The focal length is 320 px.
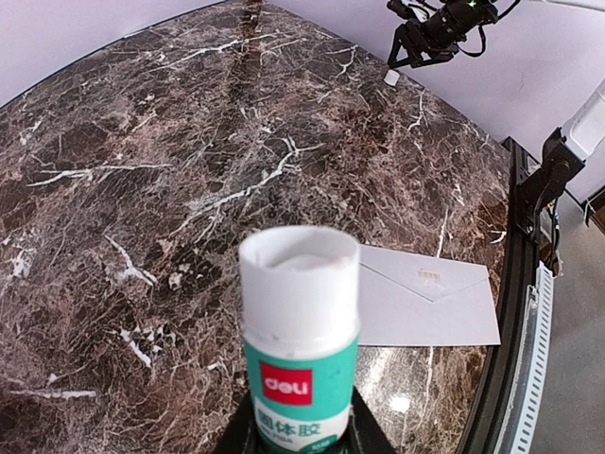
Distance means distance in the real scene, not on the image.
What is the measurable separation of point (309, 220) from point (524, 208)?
0.41 metres

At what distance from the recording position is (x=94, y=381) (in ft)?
0.68

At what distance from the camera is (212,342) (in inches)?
10.02

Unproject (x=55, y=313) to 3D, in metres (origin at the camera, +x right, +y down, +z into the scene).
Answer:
(-0.208, 0.074, 0.223)

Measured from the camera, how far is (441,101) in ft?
1.96

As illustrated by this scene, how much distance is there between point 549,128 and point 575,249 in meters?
0.28

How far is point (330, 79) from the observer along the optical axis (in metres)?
0.51

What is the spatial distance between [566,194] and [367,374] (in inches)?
28.25

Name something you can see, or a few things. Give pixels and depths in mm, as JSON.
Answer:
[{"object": "envelope", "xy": [425, 292], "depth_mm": 335}, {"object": "glue stick", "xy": [301, 330], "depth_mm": 50}]

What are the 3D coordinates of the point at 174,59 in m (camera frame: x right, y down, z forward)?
(-0.186, -0.262, 0.433)

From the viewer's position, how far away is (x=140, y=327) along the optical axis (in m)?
0.24

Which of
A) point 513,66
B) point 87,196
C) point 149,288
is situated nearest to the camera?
point 149,288

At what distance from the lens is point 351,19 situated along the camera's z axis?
2.126ft

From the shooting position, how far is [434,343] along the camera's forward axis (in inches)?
12.10

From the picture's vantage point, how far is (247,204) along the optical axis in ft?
1.10

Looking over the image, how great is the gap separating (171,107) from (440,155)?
1.349 ft

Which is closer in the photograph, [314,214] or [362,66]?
[314,214]

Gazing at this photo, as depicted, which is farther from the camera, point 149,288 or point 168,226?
point 168,226
